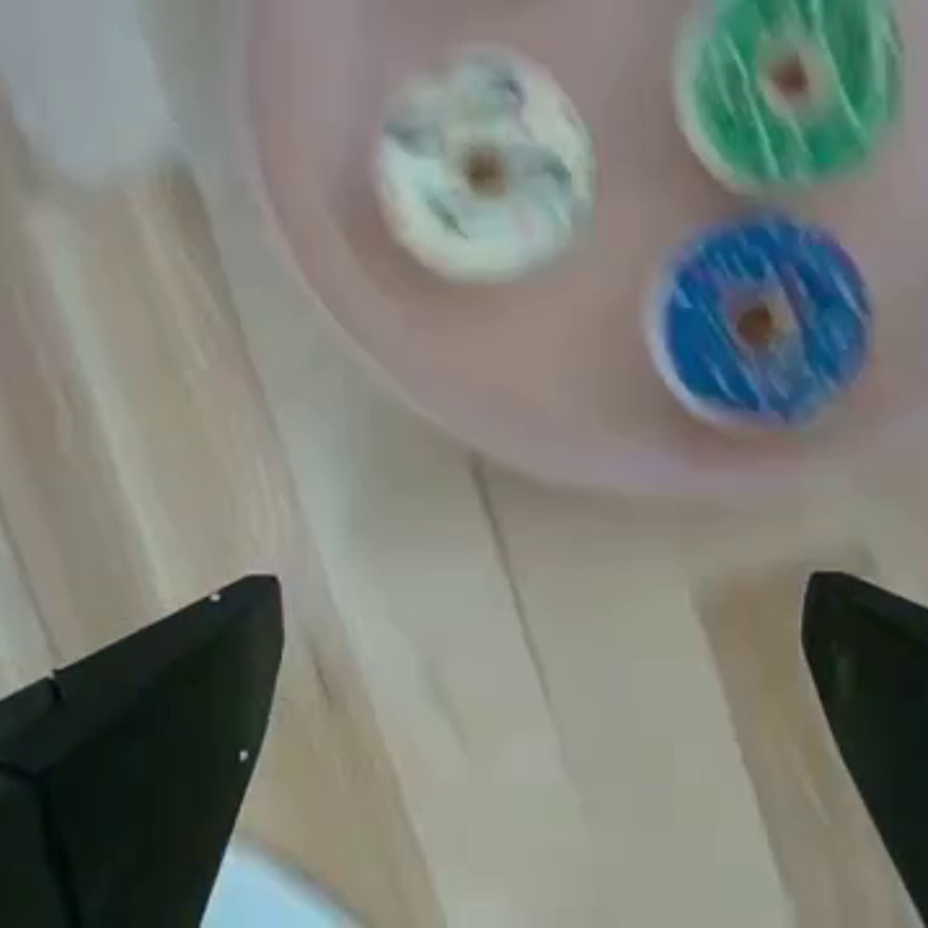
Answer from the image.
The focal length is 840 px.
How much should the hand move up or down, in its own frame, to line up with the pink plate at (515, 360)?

up: 1.4 centimetres

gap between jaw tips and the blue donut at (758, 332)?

9.9 centimetres

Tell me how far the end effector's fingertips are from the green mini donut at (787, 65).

13.3 centimetres

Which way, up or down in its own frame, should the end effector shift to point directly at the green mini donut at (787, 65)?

up

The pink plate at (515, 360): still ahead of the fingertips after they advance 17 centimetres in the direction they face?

nope

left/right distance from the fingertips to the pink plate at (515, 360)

left: 0.1 centimetres

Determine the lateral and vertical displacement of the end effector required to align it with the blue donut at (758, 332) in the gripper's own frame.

right: 5.1 centimetres, up: 2.2 centimetres

